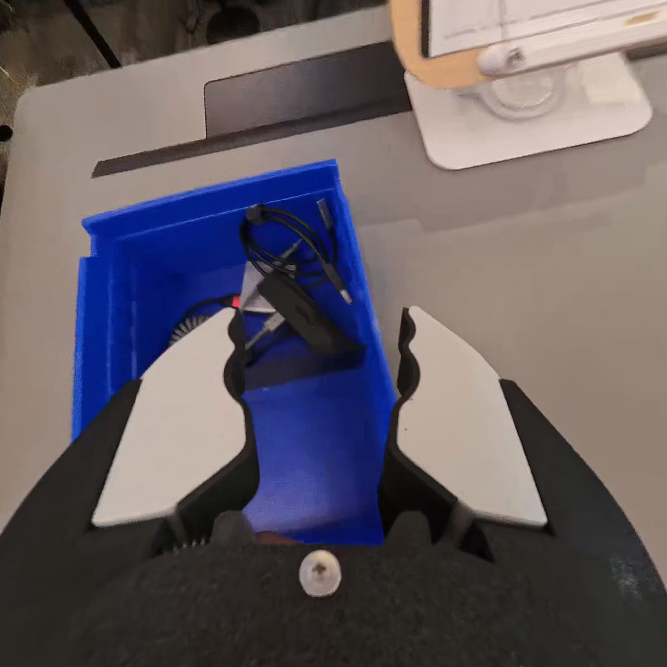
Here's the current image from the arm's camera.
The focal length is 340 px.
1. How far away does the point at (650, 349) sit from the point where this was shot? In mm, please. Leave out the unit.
300
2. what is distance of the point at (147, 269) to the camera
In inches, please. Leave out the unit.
13.0
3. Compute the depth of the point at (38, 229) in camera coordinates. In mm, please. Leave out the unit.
404
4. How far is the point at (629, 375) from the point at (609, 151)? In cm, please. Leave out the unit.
23.1
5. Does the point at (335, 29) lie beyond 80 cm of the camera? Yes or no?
no
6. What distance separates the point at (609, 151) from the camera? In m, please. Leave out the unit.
0.358
